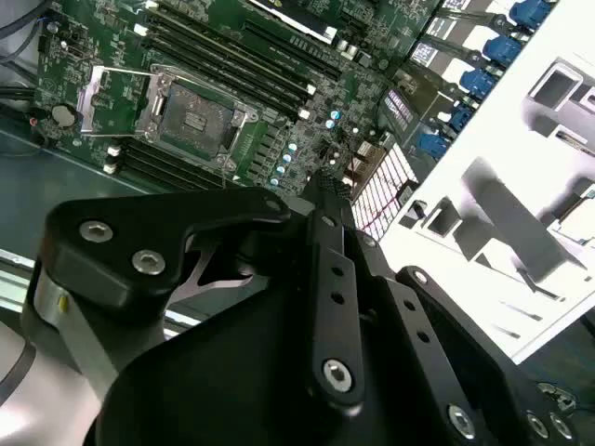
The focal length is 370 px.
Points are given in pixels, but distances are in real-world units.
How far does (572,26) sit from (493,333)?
450 millimetres

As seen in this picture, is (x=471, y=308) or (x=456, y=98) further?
(x=471, y=308)

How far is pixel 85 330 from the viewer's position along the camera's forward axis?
70 millimetres

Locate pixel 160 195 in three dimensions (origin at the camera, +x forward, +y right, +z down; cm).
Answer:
(9.4, -3.5, -0.7)

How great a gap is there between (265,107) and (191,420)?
1.025 feet

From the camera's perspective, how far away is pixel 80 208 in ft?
0.256

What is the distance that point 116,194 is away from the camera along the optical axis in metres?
0.359

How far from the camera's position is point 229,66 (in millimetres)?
318

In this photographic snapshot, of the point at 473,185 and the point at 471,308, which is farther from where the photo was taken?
the point at 471,308

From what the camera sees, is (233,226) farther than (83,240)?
Yes

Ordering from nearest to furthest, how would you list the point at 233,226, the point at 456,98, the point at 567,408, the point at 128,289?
the point at 128,289, the point at 233,226, the point at 456,98, the point at 567,408

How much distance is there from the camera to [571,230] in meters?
0.394

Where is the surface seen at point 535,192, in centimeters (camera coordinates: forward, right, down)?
(38.8, 25.4, -3.0)

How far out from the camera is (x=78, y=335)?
72 millimetres

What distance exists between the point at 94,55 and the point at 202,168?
134 millimetres

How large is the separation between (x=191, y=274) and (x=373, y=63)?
0.281 m

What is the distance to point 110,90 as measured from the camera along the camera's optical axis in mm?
333

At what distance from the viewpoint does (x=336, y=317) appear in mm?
77

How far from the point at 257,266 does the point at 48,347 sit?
5.5 cm

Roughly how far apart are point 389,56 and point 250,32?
118 millimetres

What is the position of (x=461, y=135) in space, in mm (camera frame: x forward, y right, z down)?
(191, 86, -45)

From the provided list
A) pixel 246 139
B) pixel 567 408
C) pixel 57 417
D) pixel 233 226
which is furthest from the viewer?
pixel 567 408

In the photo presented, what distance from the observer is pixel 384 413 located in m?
0.069
